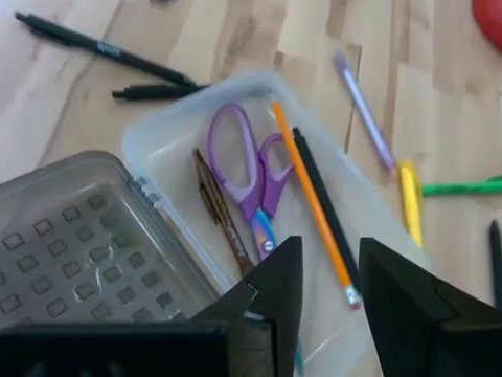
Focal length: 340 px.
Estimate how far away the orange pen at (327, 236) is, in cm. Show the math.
True size ~ 18.0 cm
Edge pixels: (273, 104), (357, 308)
Apparent size = sqrt((357 - 273)**2 + (308 - 104)**2) = 221 px
Distance = focal length * true size / apparent size = 340 * 18.0 / 221 = 27.7 cm
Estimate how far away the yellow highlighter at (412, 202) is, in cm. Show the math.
True size ~ 8.1 cm
Edge pixels: (407, 160), (418, 245)
Apparent size = sqrt((418 - 407)**2 + (245 - 160)**2) = 86 px
Distance = focal length * true size / apparent size = 340 * 8.1 / 86 = 32.0 cm
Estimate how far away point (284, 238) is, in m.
0.265
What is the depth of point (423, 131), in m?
0.348
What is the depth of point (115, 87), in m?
0.270
